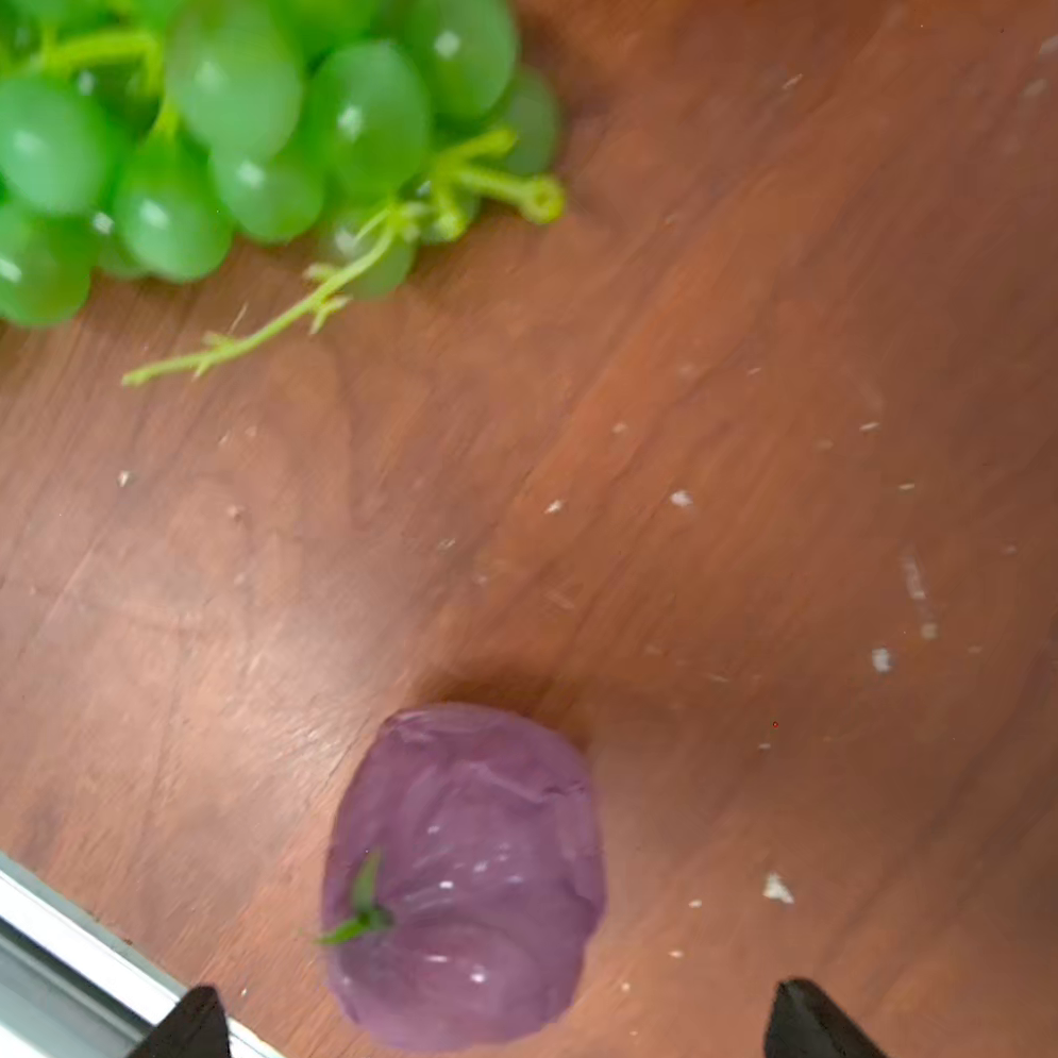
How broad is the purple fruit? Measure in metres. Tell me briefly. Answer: The purple fruit measures 0.049 metres across.
